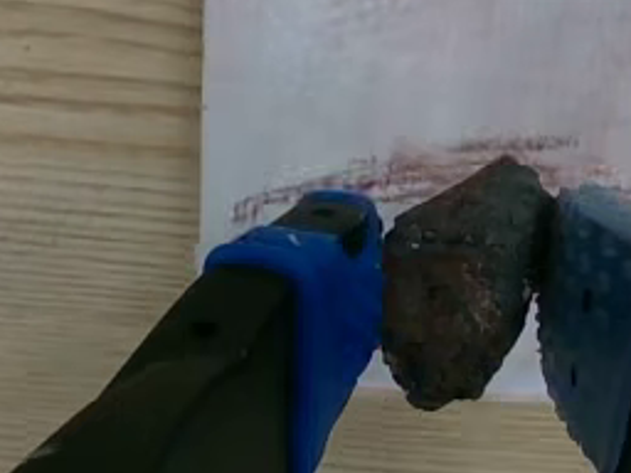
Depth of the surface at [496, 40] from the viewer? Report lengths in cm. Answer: 12.8
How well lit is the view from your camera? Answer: Rather dim.
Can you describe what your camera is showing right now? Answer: My gripper, which has blue-covered fingers, is holding a dark, rough, rock-like object over a pale sheet. The sheet has reddish-brown smudges on it and lies on a light surface with a wood-grain look.
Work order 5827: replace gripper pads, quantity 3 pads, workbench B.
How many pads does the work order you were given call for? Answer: The work order calls for 3 pads.
